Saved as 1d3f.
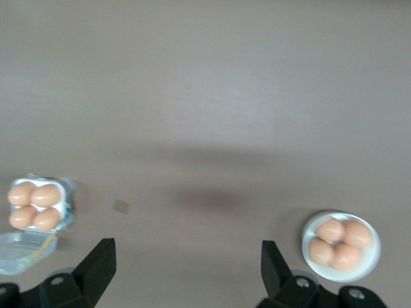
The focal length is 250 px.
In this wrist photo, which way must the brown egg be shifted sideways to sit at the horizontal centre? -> right
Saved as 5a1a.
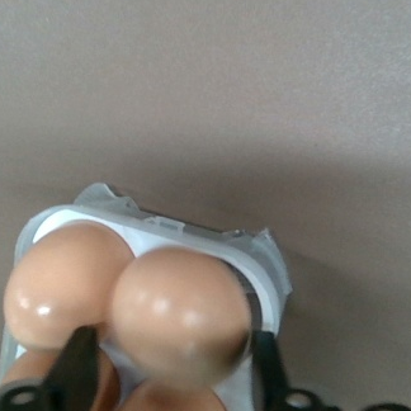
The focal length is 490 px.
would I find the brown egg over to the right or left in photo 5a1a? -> left
